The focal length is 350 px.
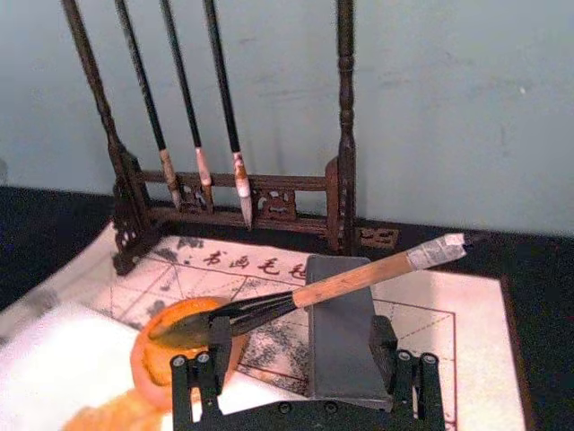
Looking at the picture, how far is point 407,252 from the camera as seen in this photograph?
0.694ft

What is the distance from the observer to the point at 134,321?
13.65 inches

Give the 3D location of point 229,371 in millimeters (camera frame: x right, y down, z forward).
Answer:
(-43, 120, 273)

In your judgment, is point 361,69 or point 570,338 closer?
point 570,338

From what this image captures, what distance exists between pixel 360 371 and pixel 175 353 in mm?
157

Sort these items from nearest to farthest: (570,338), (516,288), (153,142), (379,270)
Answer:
(379,270)
(570,338)
(516,288)
(153,142)

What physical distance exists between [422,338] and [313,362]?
4.90 inches

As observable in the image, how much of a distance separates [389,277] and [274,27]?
30.1 centimetres

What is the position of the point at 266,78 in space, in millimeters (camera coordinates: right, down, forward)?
(-21, -161, 413)

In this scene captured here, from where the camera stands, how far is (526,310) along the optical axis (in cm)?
30.0

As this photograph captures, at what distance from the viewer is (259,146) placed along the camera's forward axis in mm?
465

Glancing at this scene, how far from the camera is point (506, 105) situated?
1.116ft

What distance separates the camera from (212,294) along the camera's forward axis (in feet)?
1.19

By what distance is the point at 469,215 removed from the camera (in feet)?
1.34

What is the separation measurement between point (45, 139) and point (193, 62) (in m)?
0.36

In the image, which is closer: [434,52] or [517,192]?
[434,52]

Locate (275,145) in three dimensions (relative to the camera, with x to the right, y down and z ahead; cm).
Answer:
(-1.2, -9.0, 45.5)

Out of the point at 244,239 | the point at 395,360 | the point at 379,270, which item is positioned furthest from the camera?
the point at 244,239

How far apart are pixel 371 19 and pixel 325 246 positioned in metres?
0.24

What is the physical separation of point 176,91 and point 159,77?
29mm

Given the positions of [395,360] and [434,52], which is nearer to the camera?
[395,360]

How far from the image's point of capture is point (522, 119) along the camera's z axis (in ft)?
1.12

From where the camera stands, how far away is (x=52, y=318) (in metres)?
0.35
